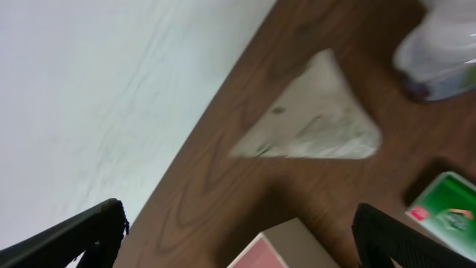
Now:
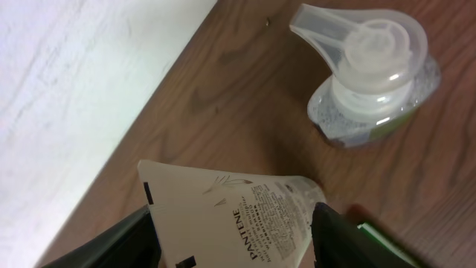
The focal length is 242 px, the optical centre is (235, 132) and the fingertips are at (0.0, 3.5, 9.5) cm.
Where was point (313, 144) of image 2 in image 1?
[394, 102]
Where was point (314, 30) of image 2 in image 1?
out of view
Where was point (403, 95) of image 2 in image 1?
out of view
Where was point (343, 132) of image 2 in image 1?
[434, 74]
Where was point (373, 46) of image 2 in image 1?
out of view
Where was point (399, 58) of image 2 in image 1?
out of view
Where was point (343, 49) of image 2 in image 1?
out of view
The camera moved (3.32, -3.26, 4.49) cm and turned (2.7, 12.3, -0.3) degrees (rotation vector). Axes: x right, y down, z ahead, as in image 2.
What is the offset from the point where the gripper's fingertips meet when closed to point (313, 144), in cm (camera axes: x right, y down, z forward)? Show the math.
In image 1: (394, 102)
Lens distortion: small
Corrected for the turn = (394, 102) rotated by (-2.7, -12.3, 0.3) degrees = (328, 117)
Parallax in y = 117 - 144 = -27 px
Pixels from centre = 117 - 132 = -15 px
Depth = (focal length * move down - pixels from centre * move ahead) / parallax = (242 * (-3.26) - (-15) * 4.49) / (-27) = (-788.92 - (-67.35)) / (-27) = -721.57 / (-27) = 26.7 cm
Right of the camera = (x - centre x) * depth / focal length = (313 - 235) * 26.7 / 242 = 8.6 cm
Down from the camera = (y - centre y) * depth / focal length = (144 - 132) * 26.7 / 242 = 1.3 cm
Offset = (right, down, depth) - fingertips = (8.6, 1.3, 26.7) - (0.0, 3.5, 9.5) = (8.6, -2.2, 17.2) cm
Would closing now pinch that exact spot? no
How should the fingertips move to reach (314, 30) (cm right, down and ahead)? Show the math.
In image 1: out of view, so can't triangulate
Estimated depth: about 11.1 cm
Right of the camera = (x - centre x) * depth / focal length = (314 - 235) * 11.1 / 242 = 3.6 cm
Down from the camera = (y - centre y) * depth / focal length = (30 - 132) * 11.1 / 242 = -4.7 cm
Offset = (right, down, depth) - fingertips = (3.6, -4.7, 11.1) - (0.0, 3.5, 9.5) = (3.6, -8.2, 1.6) cm
Would closing now pinch that exact spot? no
